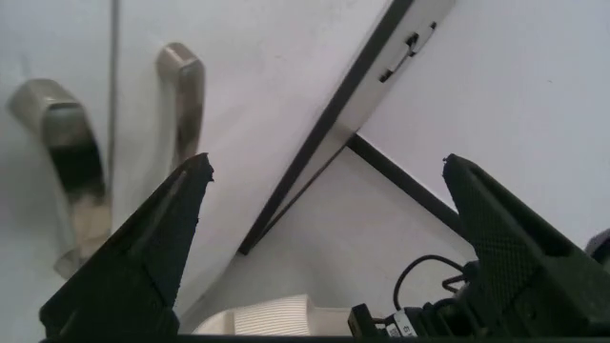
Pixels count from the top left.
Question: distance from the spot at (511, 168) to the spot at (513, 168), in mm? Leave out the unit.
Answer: 6

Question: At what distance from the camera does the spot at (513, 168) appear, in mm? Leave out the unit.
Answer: 941

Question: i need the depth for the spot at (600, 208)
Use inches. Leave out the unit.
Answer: 34.8

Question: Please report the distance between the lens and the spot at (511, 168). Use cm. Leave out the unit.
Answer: 94.1

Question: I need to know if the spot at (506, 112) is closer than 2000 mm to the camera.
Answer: yes

